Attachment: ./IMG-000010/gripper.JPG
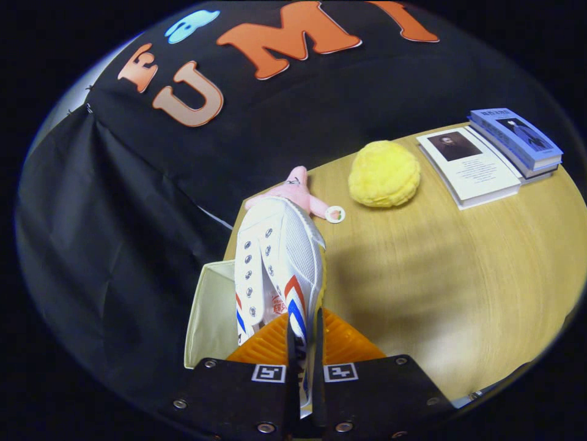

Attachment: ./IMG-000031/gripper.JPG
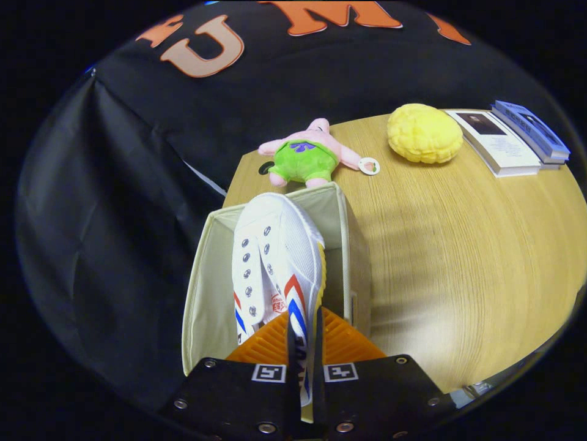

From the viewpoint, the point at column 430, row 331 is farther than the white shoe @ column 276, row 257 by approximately 0.052 m.
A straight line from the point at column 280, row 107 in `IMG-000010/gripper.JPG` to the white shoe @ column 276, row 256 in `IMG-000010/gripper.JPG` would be 0.650 m long.
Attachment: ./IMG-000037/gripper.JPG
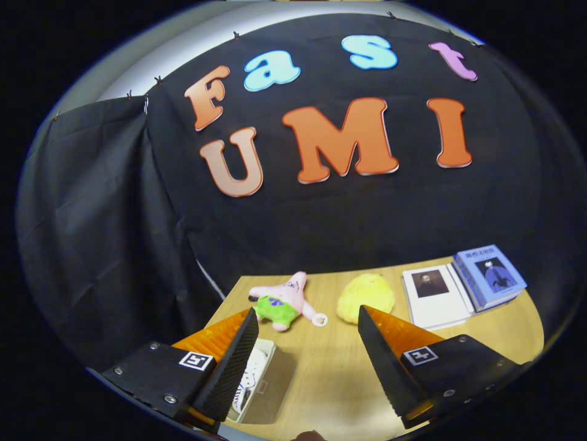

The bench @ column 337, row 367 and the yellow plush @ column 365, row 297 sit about 0.227 m from each other.
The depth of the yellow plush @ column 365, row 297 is 0.459 m.
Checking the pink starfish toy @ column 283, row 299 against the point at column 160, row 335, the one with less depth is the pink starfish toy @ column 283, row 299.
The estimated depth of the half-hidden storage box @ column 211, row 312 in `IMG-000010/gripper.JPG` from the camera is 0.367 m.
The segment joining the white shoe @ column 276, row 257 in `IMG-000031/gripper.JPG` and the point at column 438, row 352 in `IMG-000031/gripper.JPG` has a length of 0.282 m.
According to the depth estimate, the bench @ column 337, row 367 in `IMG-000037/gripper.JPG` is 0.360 m from the camera.
